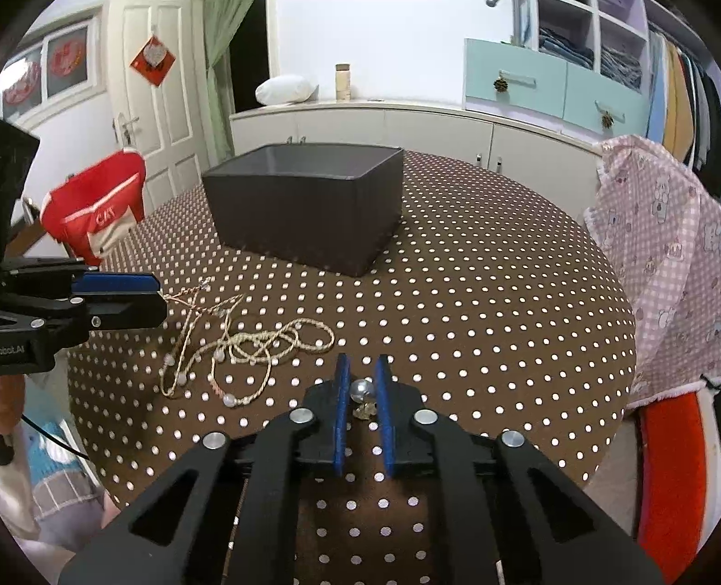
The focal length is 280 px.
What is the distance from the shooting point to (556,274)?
0.605 ft

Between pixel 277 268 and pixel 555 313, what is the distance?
0.194m

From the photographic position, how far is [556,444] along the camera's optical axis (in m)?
0.094

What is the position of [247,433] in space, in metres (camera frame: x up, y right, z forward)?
(-0.062, -0.050, 0.107)

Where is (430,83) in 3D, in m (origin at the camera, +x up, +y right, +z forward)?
(0.994, 0.331, 1.043)

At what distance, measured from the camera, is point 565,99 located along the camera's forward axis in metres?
0.598

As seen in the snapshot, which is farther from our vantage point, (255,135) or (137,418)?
(255,135)

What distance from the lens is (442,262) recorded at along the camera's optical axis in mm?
198

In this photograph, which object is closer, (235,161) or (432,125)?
(235,161)

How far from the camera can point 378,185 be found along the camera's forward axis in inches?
6.74

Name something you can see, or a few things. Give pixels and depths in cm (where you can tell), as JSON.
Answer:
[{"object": "red chair cover", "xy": [95, 210]}, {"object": "pink checked cloth", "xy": [664, 268]}, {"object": "small pearl earring", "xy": [363, 390], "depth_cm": 11.5}, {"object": "cord", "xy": [258, 337]}]

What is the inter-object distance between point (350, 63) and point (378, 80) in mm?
186

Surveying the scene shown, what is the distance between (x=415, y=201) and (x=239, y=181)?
0.178m

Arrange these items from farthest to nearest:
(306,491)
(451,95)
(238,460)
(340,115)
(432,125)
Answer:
(451,95) > (340,115) > (432,125) > (306,491) > (238,460)

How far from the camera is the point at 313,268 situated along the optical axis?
195 mm

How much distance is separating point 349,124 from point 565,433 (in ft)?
3.516

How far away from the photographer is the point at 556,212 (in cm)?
27.5

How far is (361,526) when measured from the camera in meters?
0.078
